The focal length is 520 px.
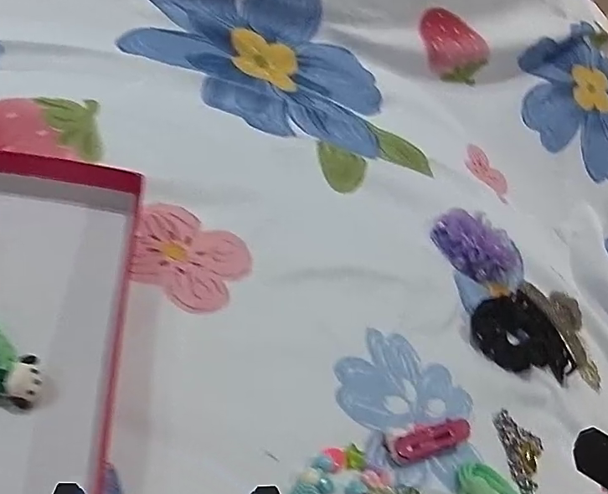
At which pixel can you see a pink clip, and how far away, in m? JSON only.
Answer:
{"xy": [428, 438], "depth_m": 0.268}

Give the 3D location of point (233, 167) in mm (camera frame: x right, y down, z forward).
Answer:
(-48, -57, 363)

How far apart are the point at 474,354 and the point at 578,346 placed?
13.1 centimetres

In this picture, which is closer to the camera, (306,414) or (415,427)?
(306,414)

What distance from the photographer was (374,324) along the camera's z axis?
32.0cm

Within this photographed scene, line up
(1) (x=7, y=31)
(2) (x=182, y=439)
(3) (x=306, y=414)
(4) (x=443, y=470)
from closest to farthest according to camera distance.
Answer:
(2) (x=182, y=439) < (3) (x=306, y=414) < (4) (x=443, y=470) < (1) (x=7, y=31)

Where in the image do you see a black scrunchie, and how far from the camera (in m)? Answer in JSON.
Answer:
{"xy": [512, 334], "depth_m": 0.380}

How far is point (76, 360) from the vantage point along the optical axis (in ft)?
0.681

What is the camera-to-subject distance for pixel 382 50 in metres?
0.605

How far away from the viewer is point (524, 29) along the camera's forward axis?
660mm

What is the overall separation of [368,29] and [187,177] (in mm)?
378

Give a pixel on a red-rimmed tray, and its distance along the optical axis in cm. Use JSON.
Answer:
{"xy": [111, 320], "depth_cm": 23.2}

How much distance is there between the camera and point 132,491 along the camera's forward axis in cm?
17.5

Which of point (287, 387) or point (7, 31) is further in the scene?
point (7, 31)

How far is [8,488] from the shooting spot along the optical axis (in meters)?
0.153

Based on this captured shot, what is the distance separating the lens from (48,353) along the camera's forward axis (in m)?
0.204

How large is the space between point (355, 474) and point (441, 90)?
547mm

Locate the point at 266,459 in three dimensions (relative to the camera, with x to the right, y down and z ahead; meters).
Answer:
(-0.014, 0.093, 0.216)

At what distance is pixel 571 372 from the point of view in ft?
1.306

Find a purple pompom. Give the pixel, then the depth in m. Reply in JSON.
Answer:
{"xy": [476, 241], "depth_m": 0.438}

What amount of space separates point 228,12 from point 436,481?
0.471 metres
